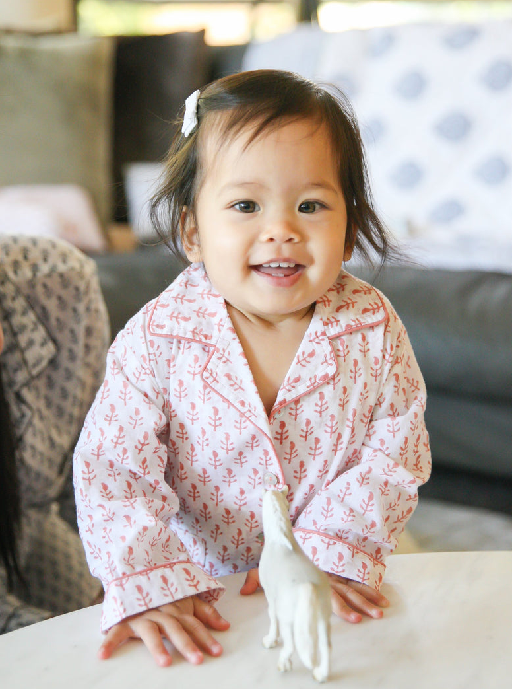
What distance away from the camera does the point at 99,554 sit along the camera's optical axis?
72 cm

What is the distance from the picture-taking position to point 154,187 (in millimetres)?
969

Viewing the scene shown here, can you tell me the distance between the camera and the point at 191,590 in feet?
2.25

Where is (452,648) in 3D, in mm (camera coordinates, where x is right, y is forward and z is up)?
(145, 618, -225)

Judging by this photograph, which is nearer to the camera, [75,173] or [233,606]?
[233,606]

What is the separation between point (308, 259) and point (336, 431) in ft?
0.61

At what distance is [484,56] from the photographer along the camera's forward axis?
2.32 m

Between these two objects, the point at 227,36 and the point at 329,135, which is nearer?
the point at 329,135

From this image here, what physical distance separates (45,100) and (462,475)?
163 centimetres

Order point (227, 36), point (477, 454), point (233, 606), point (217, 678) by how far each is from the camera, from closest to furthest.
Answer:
point (217, 678), point (233, 606), point (477, 454), point (227, 36)

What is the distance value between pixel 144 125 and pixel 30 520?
69.5 inches

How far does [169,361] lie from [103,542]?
19 cm

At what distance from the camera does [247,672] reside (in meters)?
0.59

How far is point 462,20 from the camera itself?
244 cm

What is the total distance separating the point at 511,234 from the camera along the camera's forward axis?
2259mm

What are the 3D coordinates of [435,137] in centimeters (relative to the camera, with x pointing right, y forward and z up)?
(51, 238, 59)

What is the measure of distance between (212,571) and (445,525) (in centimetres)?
96

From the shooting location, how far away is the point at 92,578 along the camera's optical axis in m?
1.24

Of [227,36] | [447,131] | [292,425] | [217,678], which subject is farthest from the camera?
[227,36]

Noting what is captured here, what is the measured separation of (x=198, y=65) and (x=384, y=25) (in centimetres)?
59

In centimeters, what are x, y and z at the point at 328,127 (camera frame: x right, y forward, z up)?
(7, 78, 20)

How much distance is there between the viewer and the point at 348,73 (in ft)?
8.29

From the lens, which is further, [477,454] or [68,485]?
[477,454]
